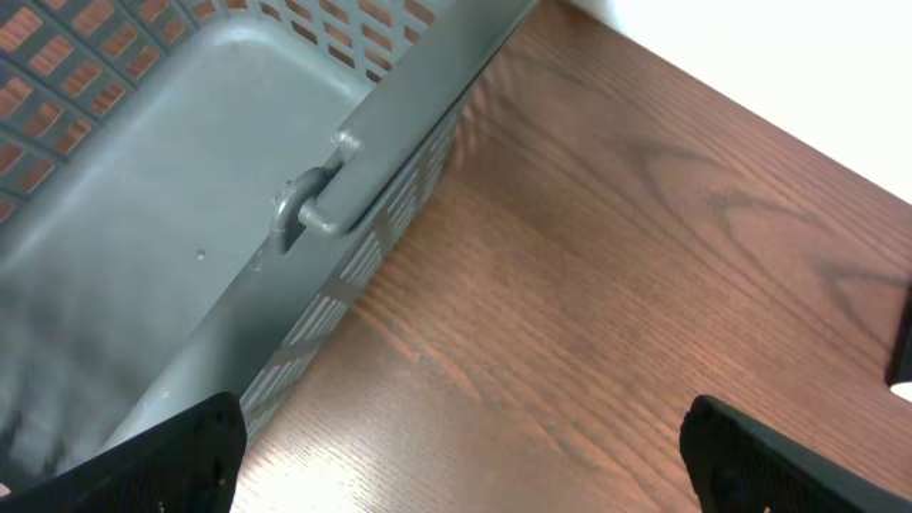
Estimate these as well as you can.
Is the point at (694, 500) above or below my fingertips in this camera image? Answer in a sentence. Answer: The point at (694, 500) appears below the fingertips in the camera image.
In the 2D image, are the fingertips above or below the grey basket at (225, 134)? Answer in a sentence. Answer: In the 2D image, the fingertips are below the grey basket at (225, 134).
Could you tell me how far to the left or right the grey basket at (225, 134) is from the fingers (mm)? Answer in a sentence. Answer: To be in line with the grey basket, the fingertips should slide 196 millimeters to the left.
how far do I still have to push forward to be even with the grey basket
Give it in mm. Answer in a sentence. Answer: The forward offset of the grey basket from the gripper's fingertips along the approach axis is 318 millimeters.
